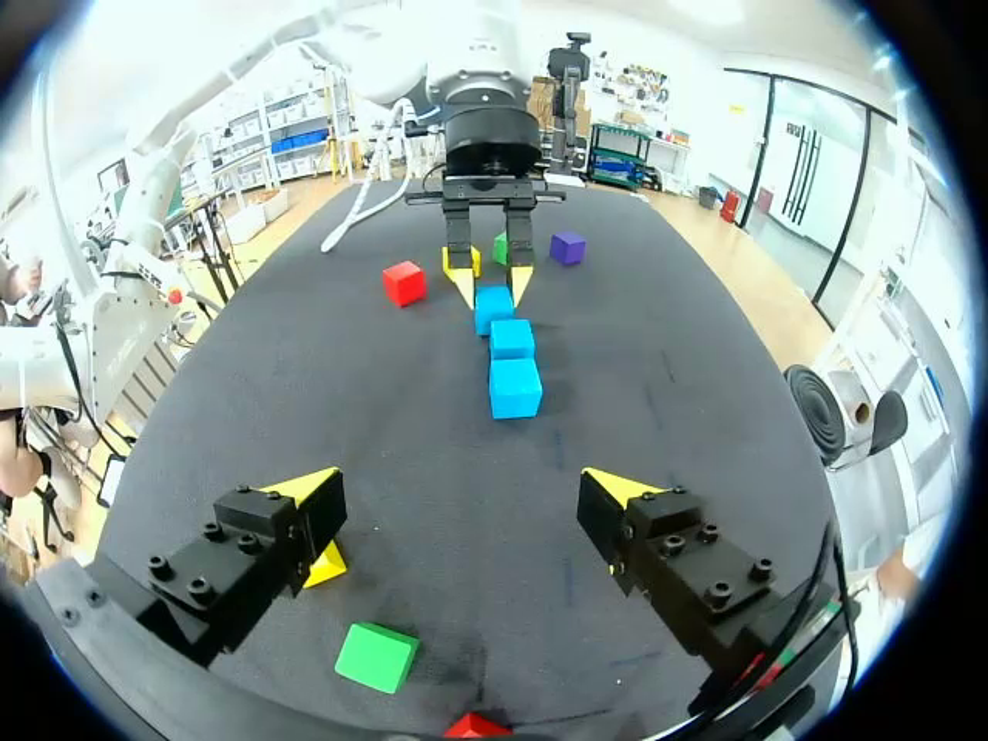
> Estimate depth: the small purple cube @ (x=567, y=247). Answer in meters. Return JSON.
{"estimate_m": 0.36}
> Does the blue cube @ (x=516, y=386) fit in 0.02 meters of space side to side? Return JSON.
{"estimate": false}
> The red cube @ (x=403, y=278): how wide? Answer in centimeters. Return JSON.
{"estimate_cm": 4}
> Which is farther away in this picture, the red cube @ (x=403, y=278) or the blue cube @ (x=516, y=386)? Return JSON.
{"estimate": "red cube"}
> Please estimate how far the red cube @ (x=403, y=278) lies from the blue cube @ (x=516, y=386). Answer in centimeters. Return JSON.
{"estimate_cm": 16}
